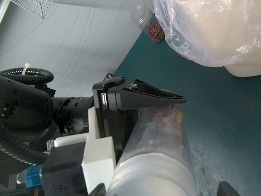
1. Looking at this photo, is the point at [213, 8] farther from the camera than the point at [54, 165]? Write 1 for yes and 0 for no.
1
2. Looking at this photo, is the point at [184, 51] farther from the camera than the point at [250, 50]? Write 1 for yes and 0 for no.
1
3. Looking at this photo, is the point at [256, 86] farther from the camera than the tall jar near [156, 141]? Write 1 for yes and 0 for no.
1
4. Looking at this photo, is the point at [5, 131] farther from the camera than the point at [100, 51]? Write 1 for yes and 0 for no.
0
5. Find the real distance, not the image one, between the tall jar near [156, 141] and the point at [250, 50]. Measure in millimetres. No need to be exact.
179
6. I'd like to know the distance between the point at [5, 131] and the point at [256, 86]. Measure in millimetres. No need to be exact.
425
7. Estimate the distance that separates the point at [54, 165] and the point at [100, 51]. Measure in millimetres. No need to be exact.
624
